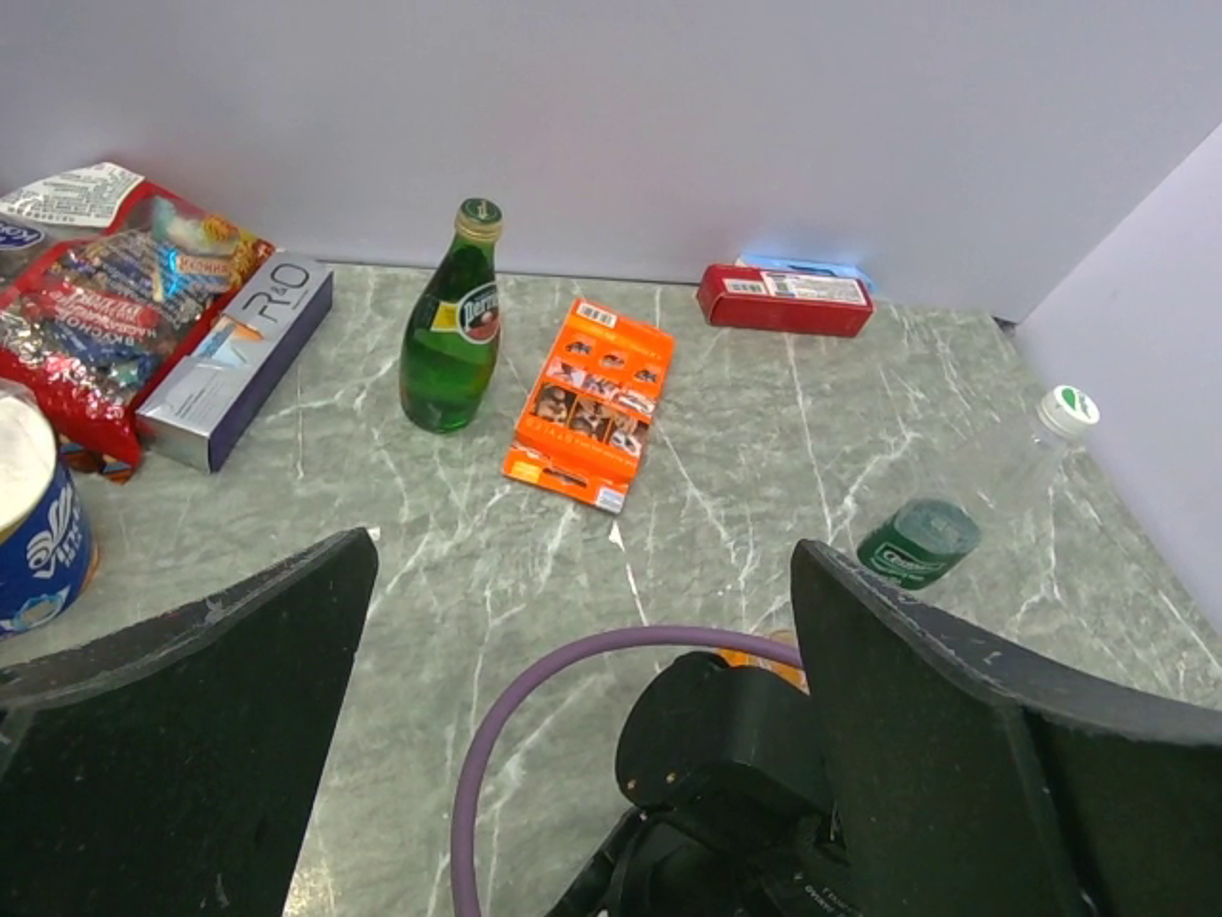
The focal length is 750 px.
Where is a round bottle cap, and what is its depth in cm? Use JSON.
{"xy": [1066, 409], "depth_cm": 45.3}
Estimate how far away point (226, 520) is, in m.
0.487
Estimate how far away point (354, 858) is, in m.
0.400
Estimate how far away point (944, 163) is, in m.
0.738
